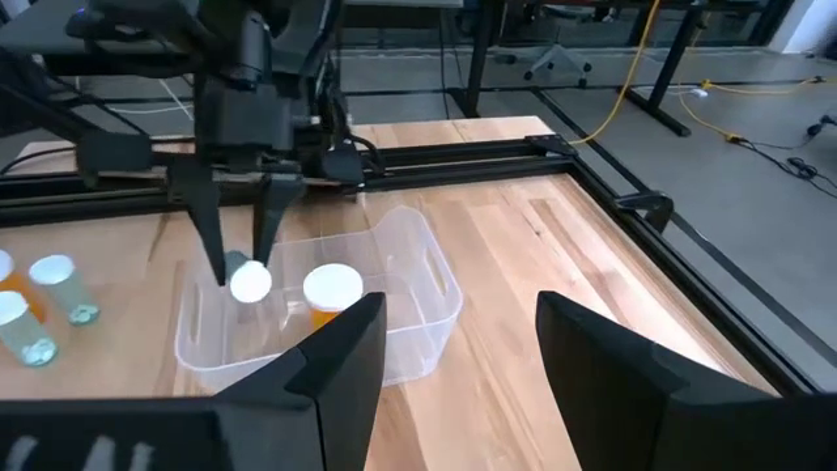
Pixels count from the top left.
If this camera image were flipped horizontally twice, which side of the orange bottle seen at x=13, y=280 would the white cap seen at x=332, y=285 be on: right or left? Right.
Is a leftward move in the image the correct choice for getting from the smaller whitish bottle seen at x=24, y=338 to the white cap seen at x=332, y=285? No.
